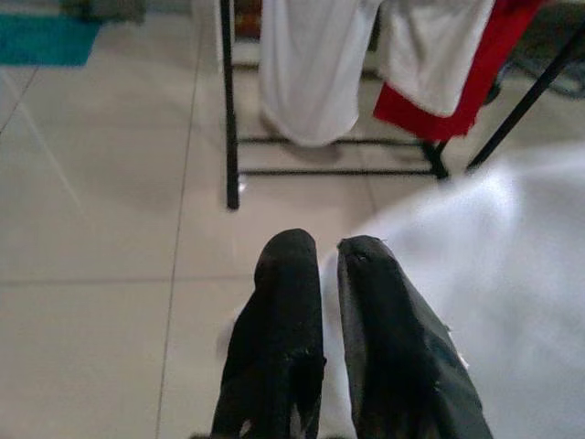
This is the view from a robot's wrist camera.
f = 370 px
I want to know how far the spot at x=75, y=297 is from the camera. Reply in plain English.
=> Approximately 32.5 inches.
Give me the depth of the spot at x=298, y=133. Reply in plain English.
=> That's 39.9 inches.
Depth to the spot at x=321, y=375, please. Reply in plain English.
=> Maybe 2.5 inches.
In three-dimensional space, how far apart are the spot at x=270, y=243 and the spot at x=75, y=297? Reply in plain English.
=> About 35.1 inches.
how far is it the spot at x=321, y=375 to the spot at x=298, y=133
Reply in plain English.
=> Roughly 38.7 inches.
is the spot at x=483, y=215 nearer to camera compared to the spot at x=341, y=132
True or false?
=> true
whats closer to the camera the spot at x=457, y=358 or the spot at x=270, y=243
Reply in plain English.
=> The spot at x=457, y=358, it seems.
